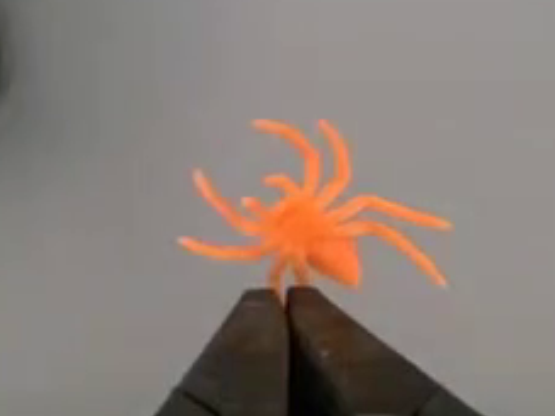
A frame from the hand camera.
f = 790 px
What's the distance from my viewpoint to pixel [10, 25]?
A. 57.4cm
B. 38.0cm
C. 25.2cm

C. 25.2cm

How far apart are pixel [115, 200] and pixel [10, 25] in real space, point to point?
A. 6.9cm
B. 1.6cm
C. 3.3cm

A. 6.9cm

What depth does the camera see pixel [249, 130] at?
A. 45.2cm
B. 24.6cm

B. 24.6cm

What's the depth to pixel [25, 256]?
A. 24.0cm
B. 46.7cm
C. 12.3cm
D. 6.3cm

A. 24.0cm

